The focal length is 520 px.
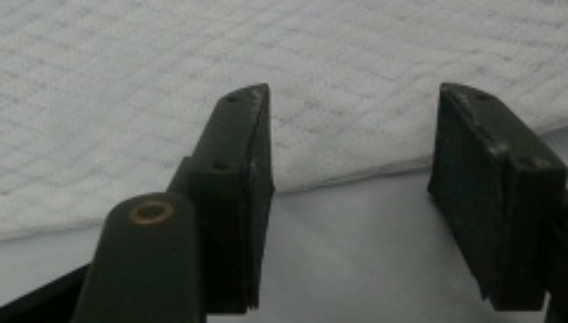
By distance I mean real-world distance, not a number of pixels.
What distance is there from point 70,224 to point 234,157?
6.6cm

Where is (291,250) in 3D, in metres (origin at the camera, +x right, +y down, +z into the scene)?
(0.002, 0.018, 0.110)

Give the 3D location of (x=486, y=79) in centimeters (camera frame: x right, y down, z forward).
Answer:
(4.3, -1.7, 10.5)

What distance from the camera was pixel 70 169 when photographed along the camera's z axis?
0.420 ft

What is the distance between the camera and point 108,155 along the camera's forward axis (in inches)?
5.02

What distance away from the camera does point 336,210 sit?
111mm

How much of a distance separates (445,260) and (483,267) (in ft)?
0.09

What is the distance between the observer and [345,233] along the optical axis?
109 millimetres

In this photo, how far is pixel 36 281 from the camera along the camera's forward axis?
0.364 feet

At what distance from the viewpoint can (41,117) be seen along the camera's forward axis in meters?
0.14

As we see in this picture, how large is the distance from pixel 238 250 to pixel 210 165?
0.01 meters

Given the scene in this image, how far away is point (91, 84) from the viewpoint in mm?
136

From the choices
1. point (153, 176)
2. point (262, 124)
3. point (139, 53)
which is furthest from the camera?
point (139, 53)

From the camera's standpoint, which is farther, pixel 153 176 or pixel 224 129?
pixel 153 176

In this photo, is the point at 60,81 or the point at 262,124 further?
the point at 60,81

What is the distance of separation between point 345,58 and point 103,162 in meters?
0.06

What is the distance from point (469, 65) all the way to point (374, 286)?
54mm

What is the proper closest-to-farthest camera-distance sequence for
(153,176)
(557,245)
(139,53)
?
(557,245) < (153,176) < (139,53)

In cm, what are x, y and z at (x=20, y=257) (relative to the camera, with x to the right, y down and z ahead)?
(-5.9, 2.1, 12.3)

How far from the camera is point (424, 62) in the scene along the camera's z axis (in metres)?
0.12

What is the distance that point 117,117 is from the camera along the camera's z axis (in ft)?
0.43

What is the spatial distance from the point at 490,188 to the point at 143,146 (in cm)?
8.4

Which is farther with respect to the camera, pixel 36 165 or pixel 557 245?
pixel 36 165
